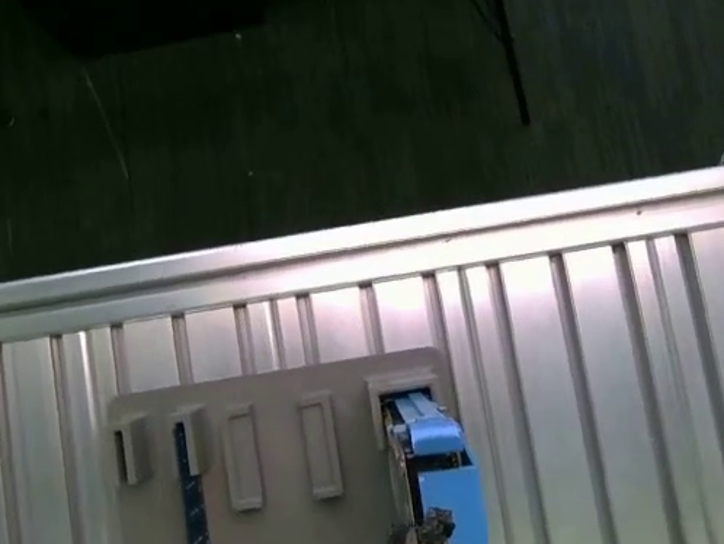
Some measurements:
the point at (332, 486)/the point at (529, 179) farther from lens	the point at (529, 179)
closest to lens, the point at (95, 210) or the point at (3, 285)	the point at (3, 285)
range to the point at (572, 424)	35.0 centimetres
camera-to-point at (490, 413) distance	35.0 centimetres
